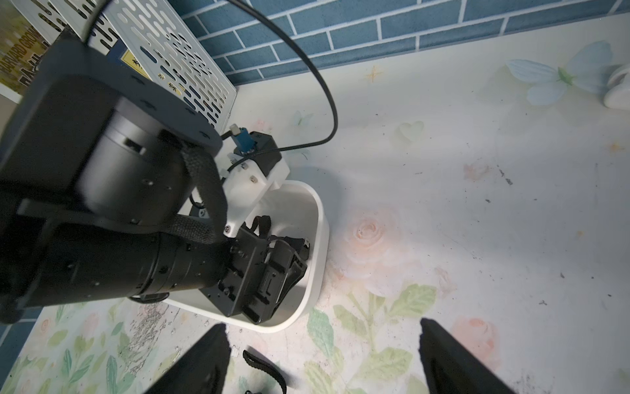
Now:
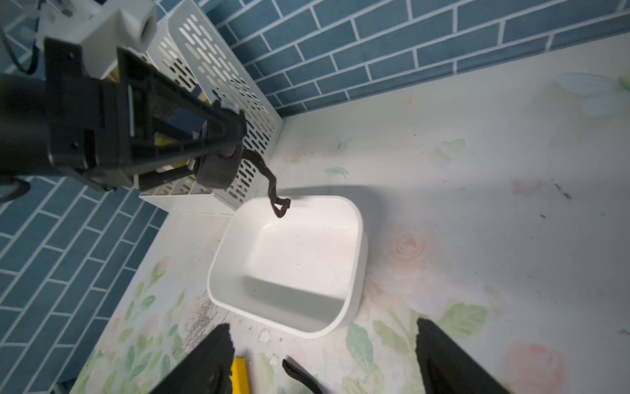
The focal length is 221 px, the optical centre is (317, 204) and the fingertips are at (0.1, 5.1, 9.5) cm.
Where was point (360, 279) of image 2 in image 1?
[321, 266]
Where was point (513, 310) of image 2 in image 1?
[458, 289]
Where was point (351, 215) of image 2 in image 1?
[311, 201]
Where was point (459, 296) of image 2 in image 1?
[413, 278]
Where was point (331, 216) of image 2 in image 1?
[290, 201]
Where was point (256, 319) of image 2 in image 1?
[212, 312]
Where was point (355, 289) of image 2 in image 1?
[316, 276]
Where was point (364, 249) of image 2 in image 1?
[325, 235]
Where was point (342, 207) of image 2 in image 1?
[302, 192]
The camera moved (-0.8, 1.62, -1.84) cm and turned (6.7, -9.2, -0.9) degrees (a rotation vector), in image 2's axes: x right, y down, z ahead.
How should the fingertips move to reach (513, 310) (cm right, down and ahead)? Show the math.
Same point in image 1: (458, 289)
Lens distortion: small
Corrected for the turn = (458, 289) rotated by (-6.7, 9.2, 0.9) degrees = (523, 337)
Parallax in y = 337 - 310 = 27 px
Pixels from centre = 337 - 204 = 133 px
Depth = (focal length * move down - pixels from centre * move ahead) / parallax = (221 * 1.62 - 133 * (-1.84)) / 27 = (358.02 - (-244.72)) / 27 = 602.74 / 27 = 22.3 cm
Right of the camera ~ 19.7 cm
Down from the camera ~ 10.0 cm
Offset = (right, down, depth) - fingertips = (19.7, 10.0, 22.3) - (0.1, 5.1, 9.5) = (19.6, 4.9, 12.8) cm
Would closing now pinch that exact spot? no
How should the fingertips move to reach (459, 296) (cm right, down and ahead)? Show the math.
Same point in image 1: (413, 278)
Lens distortion: small
Corrected for the turn = (413, 278) rotated by (-6.7, 9.2, 0.9) degrees = (464, 319)
Parallax in y = 319 - 296 = 23 px
Pixels from centre = 319 - 204 = 115 px
Depth = (focal length * move down - pixels from centre * move ahead) / parallax = (221 * 1.62 - 115 * (-1.84)) / 23 = (358.02 - (-211.6)) / 23 = 569.62 / 23 = 24.8 cm
Right of the camera ~ 15.9 cm
Down from the camera ~ 9.7 cm
Offset = (right, down, depth) - fingertips = (15.9, 9.7, 24.8) - (0.1, 5.1, 9.5) = (15.8, 4.6, 15.3) cm
Would closing now pinch that exact spot? no
